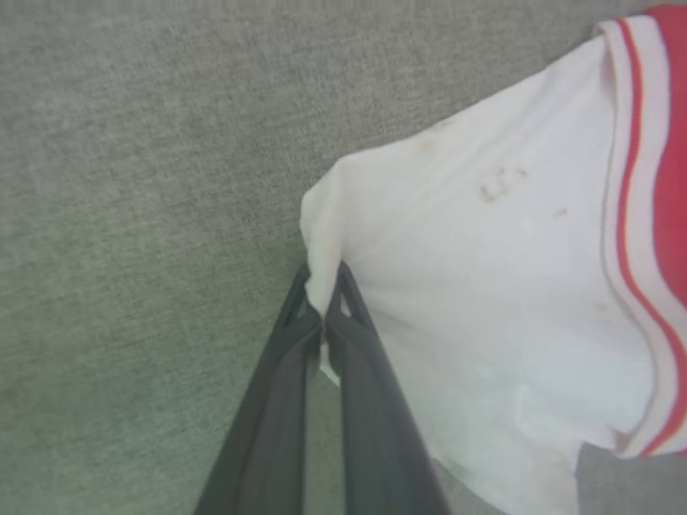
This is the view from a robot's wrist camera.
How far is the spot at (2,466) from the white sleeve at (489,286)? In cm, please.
They're about 15.1 centimeters apart.
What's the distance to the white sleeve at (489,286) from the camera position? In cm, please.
It's 10.8 centimeters away.
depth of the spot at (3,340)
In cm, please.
I'd say 8.7 centimeters.
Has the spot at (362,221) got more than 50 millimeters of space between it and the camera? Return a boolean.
true
